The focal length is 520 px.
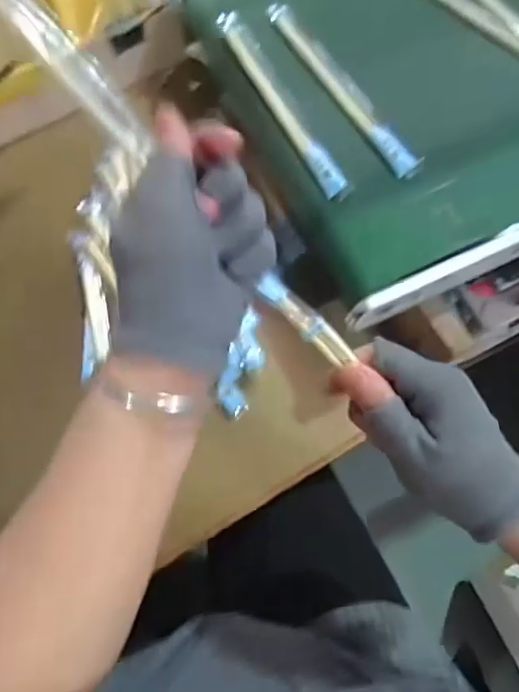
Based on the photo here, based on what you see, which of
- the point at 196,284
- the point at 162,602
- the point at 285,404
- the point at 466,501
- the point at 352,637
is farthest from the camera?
the point at 162,602

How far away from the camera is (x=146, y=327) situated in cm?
23.5

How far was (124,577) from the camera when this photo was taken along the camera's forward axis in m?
0.253

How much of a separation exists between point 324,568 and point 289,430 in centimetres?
14.0

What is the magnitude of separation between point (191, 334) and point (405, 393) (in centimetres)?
12.7

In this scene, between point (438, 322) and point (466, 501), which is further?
point (438, 322)

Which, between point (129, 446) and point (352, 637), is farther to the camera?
point (352, 637)

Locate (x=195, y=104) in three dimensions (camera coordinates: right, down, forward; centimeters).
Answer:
(-7.9, -29.9, 64.1)

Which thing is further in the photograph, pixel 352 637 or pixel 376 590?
pixel 376 590

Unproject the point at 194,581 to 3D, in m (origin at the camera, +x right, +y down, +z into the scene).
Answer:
(-0.072, 0.261, 0.588)

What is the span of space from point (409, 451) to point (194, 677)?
0.968 feet

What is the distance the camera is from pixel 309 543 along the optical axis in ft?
1.710

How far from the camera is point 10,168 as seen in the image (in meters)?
0.617

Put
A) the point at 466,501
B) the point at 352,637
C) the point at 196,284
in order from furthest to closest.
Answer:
the point at 352,637 → the point at 466,501 → the point at 196,284

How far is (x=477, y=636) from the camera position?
881 millimetres

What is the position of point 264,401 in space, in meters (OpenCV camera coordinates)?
(0.005, 0.054, 0.510)

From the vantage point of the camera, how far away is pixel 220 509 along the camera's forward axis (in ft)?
1.609

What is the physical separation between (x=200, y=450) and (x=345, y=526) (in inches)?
6.82

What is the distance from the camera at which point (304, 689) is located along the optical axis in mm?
395

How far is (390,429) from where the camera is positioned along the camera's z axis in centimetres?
28.7

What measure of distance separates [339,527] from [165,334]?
0.372 m

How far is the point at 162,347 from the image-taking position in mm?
240

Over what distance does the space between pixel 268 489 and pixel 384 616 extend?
15.2 cm
